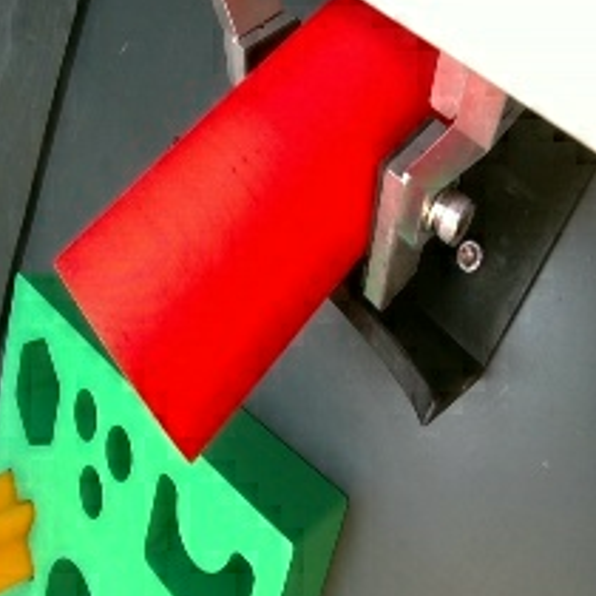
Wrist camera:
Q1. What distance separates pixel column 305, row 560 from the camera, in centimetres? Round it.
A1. Close to 19 centimetres.

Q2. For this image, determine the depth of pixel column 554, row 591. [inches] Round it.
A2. That's 7 inches.

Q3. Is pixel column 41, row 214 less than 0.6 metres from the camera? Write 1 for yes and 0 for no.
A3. 1

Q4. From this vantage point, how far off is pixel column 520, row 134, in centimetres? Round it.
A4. Depth: 17 centimetres.

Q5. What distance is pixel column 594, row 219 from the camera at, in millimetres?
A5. Roughly 160 millimetres.

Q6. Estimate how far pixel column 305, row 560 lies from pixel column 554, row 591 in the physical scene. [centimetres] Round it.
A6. 10 centimetres

